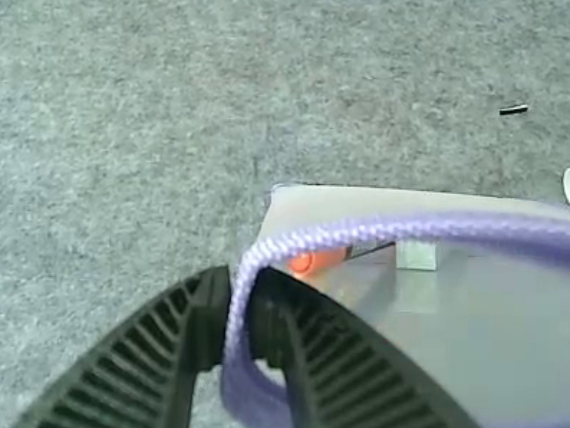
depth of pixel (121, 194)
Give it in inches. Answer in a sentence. Measured from the camera, pixel (121, 194) is 10.7 inches away.
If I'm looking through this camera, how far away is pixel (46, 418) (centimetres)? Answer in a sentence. The camera sees pixel (46, 418) at a depth of 9.2 centimetres.
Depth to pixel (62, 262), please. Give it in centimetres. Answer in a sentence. The range from the camera to pixel (62, 262) is 26.5 centimetres.
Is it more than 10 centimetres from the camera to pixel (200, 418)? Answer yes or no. Yes
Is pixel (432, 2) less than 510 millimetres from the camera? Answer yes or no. Yes
